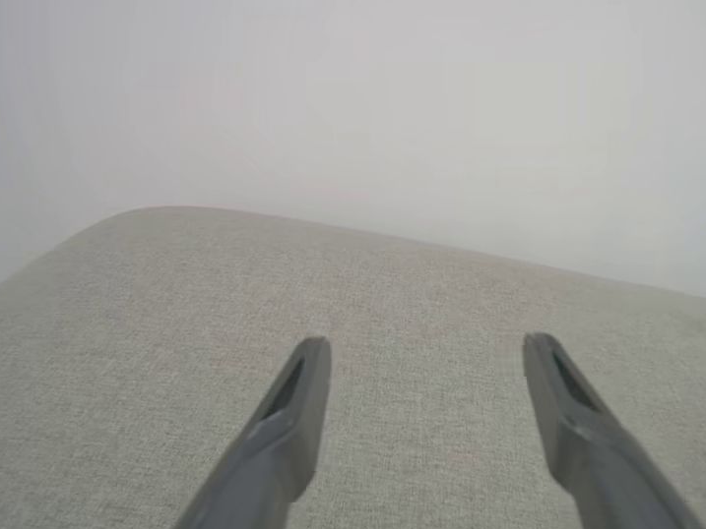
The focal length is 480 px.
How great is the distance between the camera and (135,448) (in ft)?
0.81

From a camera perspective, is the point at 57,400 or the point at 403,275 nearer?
the point at 57,400

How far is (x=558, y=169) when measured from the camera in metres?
0.59

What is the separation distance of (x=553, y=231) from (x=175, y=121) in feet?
1.63

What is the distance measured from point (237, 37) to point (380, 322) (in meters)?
0.40

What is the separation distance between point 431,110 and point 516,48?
4.65 inches

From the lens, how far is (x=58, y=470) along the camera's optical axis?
23.7 cm

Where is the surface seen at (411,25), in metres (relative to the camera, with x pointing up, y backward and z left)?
(0.266, -0.535, -0.064)

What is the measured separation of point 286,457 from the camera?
7.7 cm

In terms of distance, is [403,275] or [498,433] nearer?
[498,433]

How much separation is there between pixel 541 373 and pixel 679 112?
2.020 ft

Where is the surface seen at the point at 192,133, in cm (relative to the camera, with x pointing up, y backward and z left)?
(16.0, -62.7, 19.2)

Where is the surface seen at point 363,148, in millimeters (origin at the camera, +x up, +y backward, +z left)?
(144, -608, -15)

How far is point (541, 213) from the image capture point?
24.25 inches

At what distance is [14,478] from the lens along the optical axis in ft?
0.76

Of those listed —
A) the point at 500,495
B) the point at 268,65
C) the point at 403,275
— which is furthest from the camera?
the point at 268,65

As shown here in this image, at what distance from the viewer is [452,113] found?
575 millimetres

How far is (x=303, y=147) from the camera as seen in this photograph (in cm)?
61.8

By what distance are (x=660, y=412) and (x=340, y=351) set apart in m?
0.21

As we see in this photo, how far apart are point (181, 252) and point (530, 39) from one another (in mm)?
428

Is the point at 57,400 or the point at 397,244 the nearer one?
the point at 57,400

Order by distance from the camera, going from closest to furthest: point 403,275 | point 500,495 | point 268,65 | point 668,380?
point 500,495, point 668,380, point 403,275, point 268,65

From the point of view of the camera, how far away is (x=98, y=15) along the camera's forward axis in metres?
0.57
